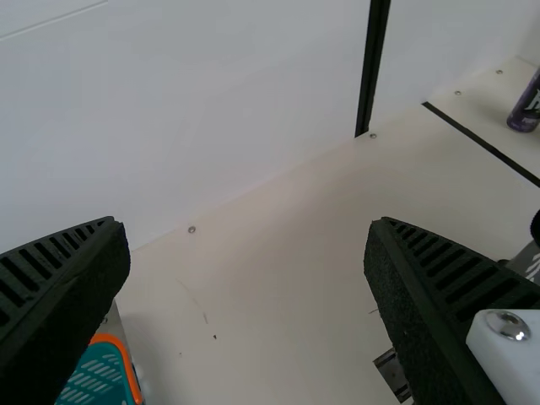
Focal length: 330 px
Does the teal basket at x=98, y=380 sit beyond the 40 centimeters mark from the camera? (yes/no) Yes
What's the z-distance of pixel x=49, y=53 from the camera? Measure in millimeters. 351 millimeters
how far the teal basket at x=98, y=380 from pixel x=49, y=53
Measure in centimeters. 51.7 centimeters
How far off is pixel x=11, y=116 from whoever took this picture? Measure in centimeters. 37.3 centimeters
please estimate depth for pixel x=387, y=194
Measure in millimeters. 639 millimeters
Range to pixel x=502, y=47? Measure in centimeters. 78.1 centimeters
